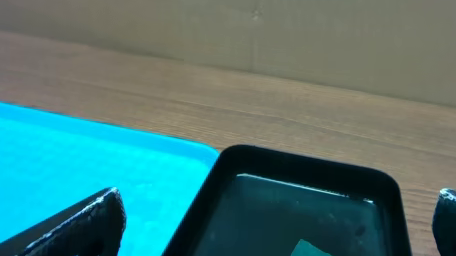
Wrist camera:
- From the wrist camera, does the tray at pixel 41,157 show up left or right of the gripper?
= left
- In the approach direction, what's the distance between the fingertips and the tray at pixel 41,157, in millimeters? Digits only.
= 232
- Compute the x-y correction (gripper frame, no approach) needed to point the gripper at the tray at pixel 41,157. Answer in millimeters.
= left 275; down 158
